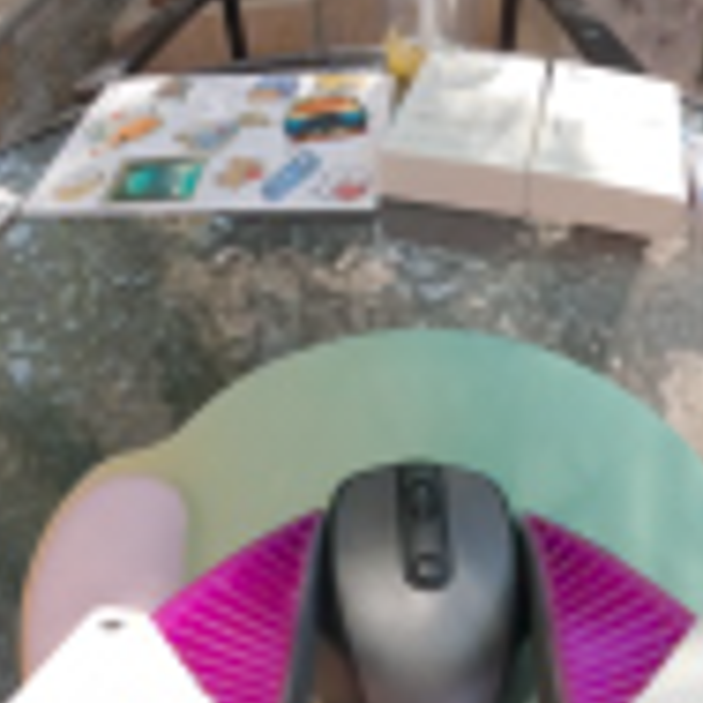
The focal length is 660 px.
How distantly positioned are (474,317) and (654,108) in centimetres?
17.7

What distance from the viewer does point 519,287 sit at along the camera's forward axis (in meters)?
0.279

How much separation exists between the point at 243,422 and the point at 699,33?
5.417 ft

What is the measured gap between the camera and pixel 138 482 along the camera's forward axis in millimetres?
212

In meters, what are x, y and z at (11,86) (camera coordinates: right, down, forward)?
(-0.949, -0.685, 1.498)

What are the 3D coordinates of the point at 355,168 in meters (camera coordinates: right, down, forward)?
(0.001, -0.098, 0.342)

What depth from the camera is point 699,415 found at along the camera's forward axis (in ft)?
0.752

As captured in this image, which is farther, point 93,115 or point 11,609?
point 93,115

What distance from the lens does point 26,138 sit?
396mm

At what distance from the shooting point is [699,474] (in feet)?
0.690

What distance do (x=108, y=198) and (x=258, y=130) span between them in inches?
3.86

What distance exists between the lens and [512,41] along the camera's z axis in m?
0.972

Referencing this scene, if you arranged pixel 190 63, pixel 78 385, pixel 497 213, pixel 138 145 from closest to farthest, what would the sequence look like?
1. pixel 78 385
2. pixel 497 213
3. pixel 138 145
4. pixel 190 63

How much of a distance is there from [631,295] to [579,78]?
15.6 centimetres

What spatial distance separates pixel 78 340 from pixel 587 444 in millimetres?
218

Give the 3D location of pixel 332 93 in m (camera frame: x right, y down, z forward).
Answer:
(-0.014, -0.164, 0.397)

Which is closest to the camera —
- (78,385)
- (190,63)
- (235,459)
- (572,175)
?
(235,459)

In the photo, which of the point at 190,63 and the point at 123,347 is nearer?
the point at 123,347

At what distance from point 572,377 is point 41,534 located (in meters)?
0.212

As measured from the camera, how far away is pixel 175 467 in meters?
0.231

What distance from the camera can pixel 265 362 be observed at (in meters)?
0.264

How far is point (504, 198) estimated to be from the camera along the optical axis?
0.305 m
